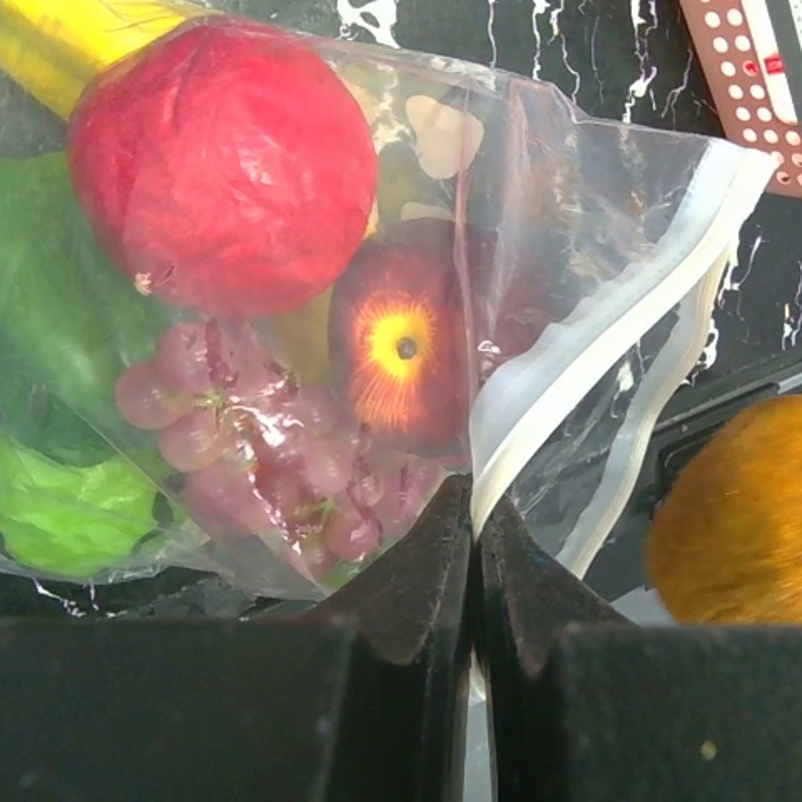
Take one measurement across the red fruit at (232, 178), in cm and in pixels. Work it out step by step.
Physical span ≈ 7.4 cm
Opposite edges: (152, 44), (305, 301)
Span in the image = √((305 − 152)² + (301 − 44)²) = 299 px
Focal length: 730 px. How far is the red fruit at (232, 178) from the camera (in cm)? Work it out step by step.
Depth = focal length × physical span ÷ span in the image = 730 × 7.4 ÷ 299 = 18.1 cm
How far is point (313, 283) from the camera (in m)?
0.195
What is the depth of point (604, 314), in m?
0.126
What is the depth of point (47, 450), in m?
0.237
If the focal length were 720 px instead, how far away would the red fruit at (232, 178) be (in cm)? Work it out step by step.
Depth = focal length × physical span ÷ span in the image = 720 × 7.4 ÷ 299 = 17.8 cm
